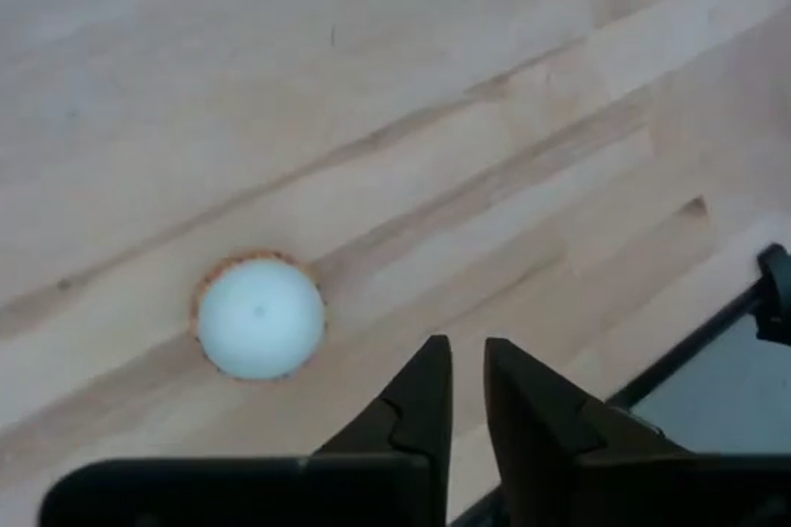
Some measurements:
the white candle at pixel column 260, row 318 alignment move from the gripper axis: left by 8 cm and down by 4 cm
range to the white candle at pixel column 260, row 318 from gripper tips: 13 cm
